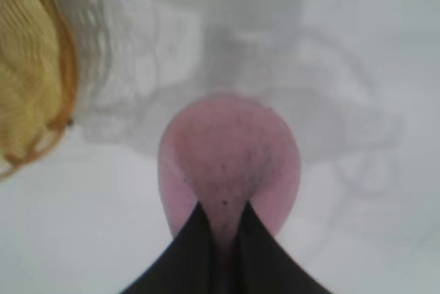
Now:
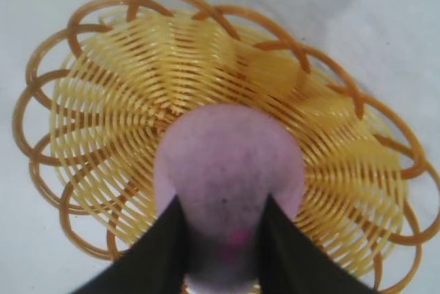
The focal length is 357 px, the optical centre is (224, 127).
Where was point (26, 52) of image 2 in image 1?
out of view
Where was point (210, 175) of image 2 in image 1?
moved
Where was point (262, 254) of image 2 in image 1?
on the gripper
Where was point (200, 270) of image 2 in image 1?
moved
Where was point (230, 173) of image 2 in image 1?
moved
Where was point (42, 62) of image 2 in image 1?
out of view
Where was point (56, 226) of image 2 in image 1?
out of view
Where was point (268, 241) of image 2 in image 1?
on the gripper
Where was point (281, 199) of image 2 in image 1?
moved
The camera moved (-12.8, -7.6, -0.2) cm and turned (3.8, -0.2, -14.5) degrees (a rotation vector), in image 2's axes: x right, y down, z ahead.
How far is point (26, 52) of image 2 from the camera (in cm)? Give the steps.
Match in image 1: out of view, so can't triangulate
Depth ≈ 19.6 cm
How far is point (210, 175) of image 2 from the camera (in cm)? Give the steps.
Match in image 1: it moved, so can't triangulate
Depth ≈ 11.3 cm
